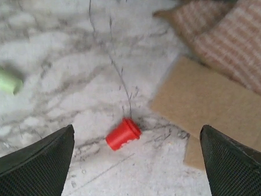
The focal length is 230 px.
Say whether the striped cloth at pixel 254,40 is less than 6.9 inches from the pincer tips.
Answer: No
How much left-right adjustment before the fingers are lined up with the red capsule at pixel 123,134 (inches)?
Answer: left: 0.6
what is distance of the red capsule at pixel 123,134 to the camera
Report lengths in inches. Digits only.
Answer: 11.9
